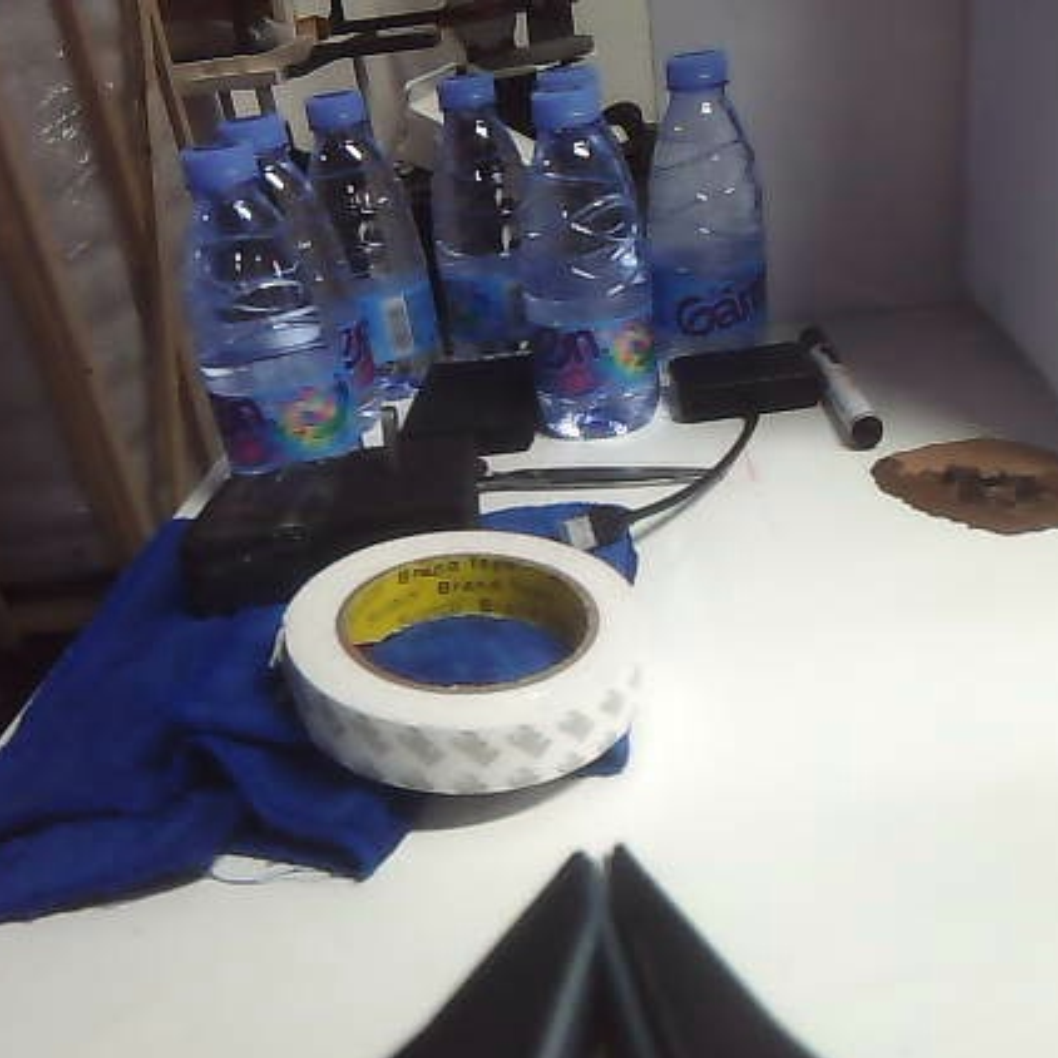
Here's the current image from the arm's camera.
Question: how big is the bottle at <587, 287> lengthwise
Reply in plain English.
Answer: I make the bottle at <587, 287> about 16.3 centimetres.

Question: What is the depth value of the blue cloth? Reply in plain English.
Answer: 37.2 centimetres, roughly.

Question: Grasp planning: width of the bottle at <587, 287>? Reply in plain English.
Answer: Roughly 6.1 centimetres.

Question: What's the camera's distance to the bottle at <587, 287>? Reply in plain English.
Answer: Roughly 55.6 centimetres from the viewpoint.

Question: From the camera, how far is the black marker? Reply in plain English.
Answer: 54.3 centimetres, roughly.

